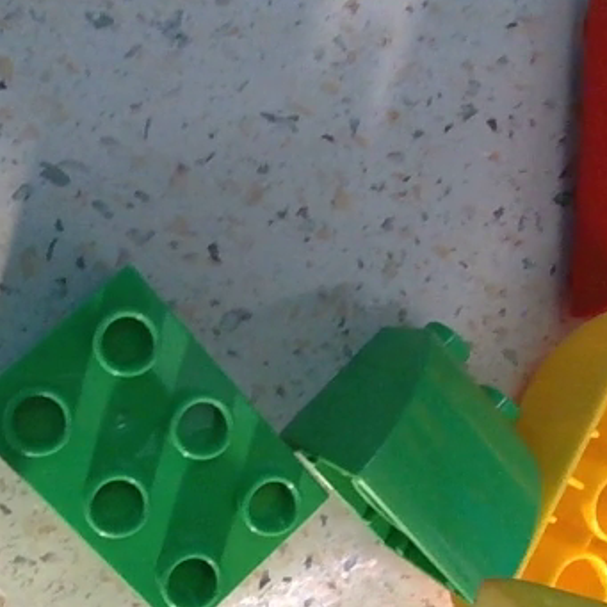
Guess the length of the smaller green brick seen at <120, 419>. Measure in m. No need to be exact. Just the number.
0.05

How far does the camera sit from the smaller green brick seen at <120, 419> (m)? No need to be exact. Just the number.
0.10

How wide should I open the fingers to get around the smaller green brick seen at <120, 419> (m)? No need to be exact. Just the number.
0.03

